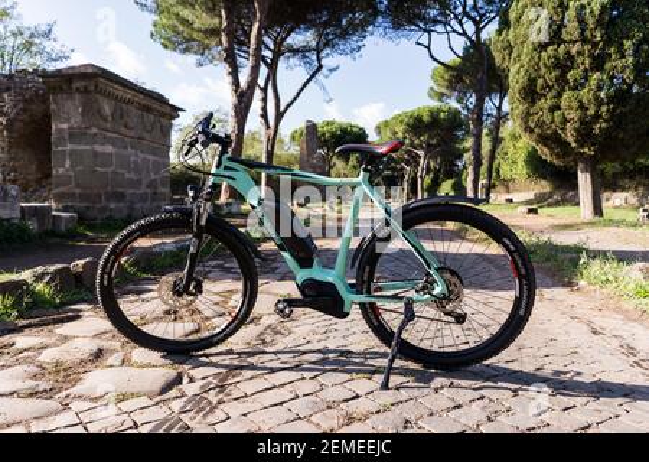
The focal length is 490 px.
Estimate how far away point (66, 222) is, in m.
6.59
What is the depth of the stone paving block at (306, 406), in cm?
199.6
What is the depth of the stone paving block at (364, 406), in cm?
198.8
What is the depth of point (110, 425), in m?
1.82
